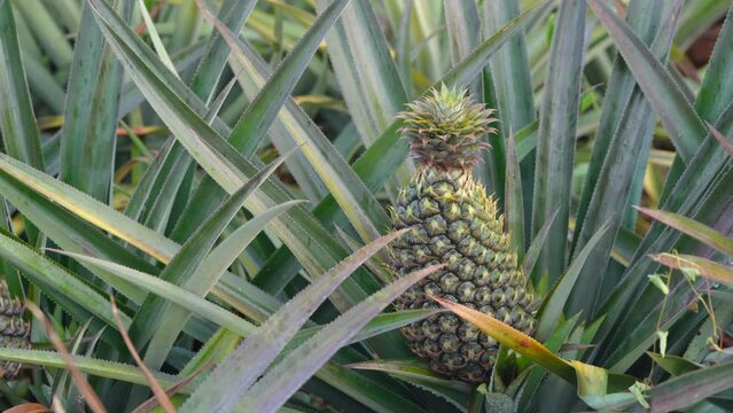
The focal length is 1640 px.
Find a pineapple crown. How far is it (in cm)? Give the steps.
Location: (446, 129)
Edges: (403, 126), (496, 130)
Size in pixels = sqrt((496 - 403)^2 + (130 - 126)^2) = 93 px
Physical size: about 9.2 cm
Distance = focal length * physical size / size in pixels = 1640 * 9.2 / 93 = 162.2 cm
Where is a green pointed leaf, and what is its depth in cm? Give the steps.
Location: (187, 271)
Edges: (139, 347), (286, 154)
Size in pixels = sqrt((286 - 139)^2 + (347 - 154)^2) = 243 px
Physical size: about 24.5 cm
Distance = focal length * physical size / size in pixels = 1640 * 24.5 / 243 = 165.3 cm
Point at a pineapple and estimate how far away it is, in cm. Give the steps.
Location: (455, 238)
Edges: (439, 91), (469, 382)
Size in pixels = sqrt((469 - 439)^2 + (382 - 91)^2) = 293 px
Physical size: about 29.0 cm
Distance = focal length * physical size / size in pixels = 1640 * 29.0 / 293 = 162.3 cm
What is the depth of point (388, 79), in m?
1.929
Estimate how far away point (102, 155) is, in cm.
195.0
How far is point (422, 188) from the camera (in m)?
1.619
